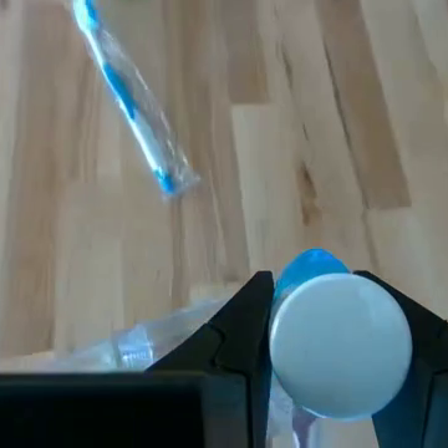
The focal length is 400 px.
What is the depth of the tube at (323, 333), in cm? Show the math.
True size ≈ 2.4 cm
Endpoints: (270, 330), (411, 338)
Size in the image = sqrt((411 - 270)^2 + (338 - 330)^2) = 141 px
Distance from the camera = focal length * true size / size in the image = 400 * 2.4 / 141 = 6.8 cm
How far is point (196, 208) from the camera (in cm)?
30.0
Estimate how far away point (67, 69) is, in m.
0.325
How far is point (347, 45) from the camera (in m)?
0.364
